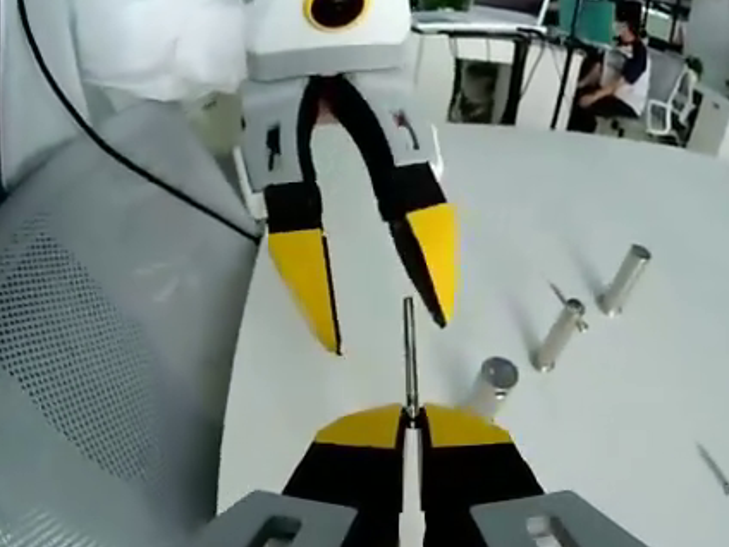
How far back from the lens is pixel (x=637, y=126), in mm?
1784 millimeters.
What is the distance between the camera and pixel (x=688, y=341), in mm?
224 millimeters.
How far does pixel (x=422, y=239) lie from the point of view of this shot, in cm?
14.0 centimeters.
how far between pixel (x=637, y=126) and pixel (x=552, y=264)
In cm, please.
238.8 centimeters.
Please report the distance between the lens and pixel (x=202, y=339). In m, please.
0.264 meters.
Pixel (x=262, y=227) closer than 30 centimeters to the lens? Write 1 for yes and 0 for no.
0
